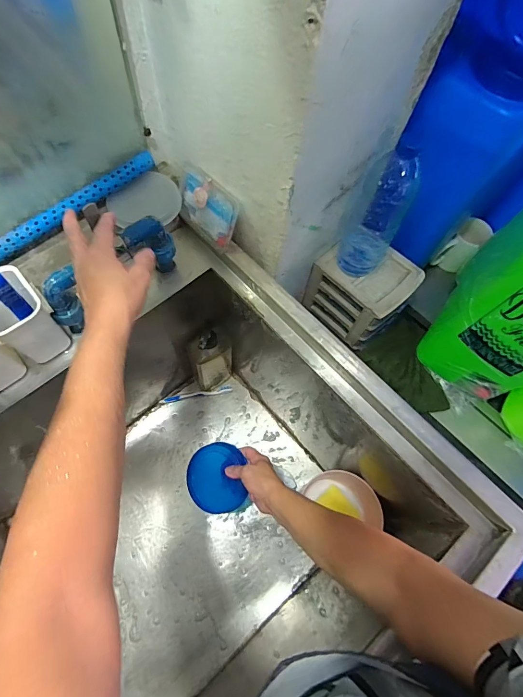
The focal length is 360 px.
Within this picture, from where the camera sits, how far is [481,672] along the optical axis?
0.252 meters

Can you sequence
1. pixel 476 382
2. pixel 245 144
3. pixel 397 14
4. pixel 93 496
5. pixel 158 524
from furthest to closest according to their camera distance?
1. pixel 158 524
2. pixel 476 382
3. pixel 245 144
4. pixel 397 14
5. pixel 93 496

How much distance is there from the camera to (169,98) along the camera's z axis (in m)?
0.494

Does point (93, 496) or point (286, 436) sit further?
point (286, 436)

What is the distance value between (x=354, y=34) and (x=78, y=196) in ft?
1.278

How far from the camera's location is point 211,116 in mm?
452

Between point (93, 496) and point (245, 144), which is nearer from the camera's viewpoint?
point (93, 496)

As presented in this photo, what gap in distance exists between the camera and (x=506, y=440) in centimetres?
74.4

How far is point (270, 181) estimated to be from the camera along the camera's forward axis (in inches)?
17.57

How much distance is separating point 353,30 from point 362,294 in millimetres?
403

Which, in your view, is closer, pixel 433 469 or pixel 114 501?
pixel 114 501

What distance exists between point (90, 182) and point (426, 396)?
2.379ft

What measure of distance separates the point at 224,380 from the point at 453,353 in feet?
1.682

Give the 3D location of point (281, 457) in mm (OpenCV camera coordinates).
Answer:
(46, 264, 863)

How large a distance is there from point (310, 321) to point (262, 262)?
0.140 metres

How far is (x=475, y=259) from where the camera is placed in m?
0.647

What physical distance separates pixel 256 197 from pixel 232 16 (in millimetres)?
187

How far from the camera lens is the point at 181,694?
0.669 m

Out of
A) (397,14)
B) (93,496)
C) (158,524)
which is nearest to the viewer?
(93,496)

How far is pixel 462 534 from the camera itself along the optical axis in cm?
46.1

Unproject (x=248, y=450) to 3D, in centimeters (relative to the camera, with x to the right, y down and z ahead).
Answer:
(-2.5, 18.4, 64.3)

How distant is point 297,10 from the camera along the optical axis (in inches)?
11.45

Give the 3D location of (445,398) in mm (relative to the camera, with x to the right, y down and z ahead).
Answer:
(374, 104, 757)
